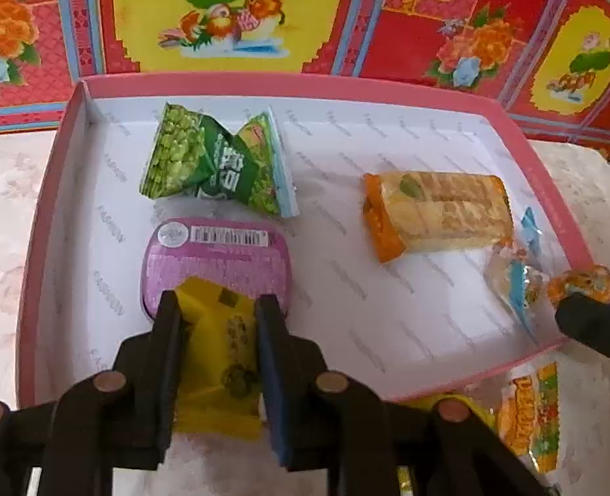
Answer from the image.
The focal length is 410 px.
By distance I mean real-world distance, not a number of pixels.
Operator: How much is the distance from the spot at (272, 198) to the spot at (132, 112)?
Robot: 0.100 m
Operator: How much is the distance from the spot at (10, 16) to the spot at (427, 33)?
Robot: 0.232 m
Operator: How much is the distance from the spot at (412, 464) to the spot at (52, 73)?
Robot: 0.226 m
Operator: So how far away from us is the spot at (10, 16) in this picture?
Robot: 0.128 m
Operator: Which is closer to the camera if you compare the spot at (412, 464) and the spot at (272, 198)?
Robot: The spot at (412, 464)
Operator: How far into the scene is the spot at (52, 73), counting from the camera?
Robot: 0.166 m
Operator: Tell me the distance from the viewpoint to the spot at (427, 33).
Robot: 0.211 m
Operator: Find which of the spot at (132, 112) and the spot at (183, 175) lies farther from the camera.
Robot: The spot at (132, 112)
